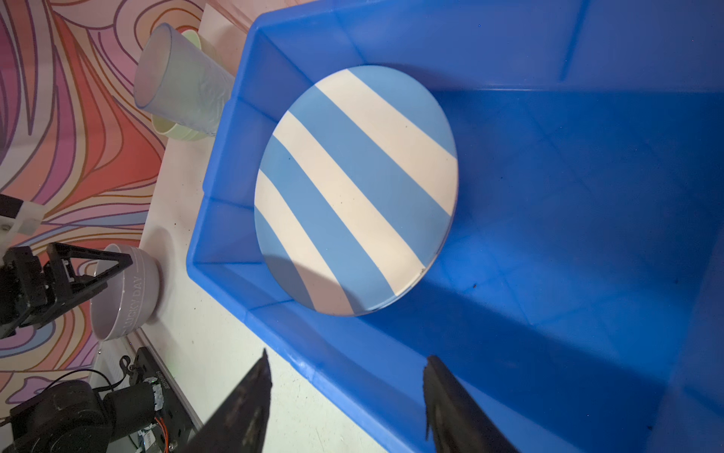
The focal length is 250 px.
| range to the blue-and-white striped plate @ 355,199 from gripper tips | 142 millimetres. |
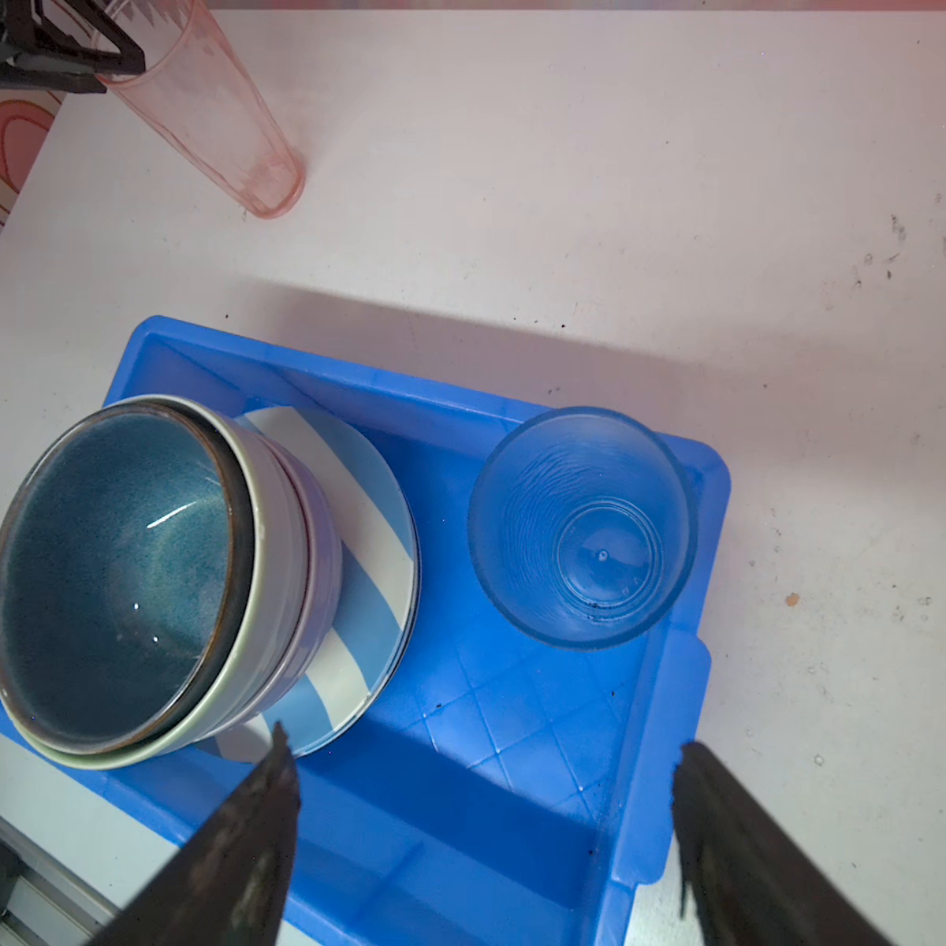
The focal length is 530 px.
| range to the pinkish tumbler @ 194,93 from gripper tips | 430 millimetres. |
